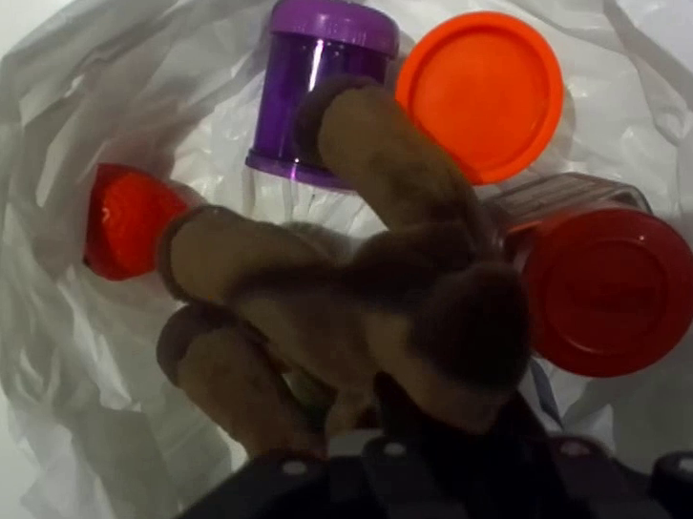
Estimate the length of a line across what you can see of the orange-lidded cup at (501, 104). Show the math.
Real size ≈ 5.0 cm
Opposite edges: (430, 30), (545, 149)
Size in the image = √((545 - 430)² + (149 - 30)²) = 165 px
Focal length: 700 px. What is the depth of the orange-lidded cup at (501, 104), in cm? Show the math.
Distance = focal length · real size / size in the image = 700 · 5.0 / 165 = 21.2 cm
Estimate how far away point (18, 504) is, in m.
0.347
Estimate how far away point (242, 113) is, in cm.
27.0
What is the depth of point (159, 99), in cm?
25.6
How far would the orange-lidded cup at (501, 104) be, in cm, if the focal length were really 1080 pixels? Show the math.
Distance = focal length · real size / size in the image = 1080 · 5.0 / 165 = 32.7 cm
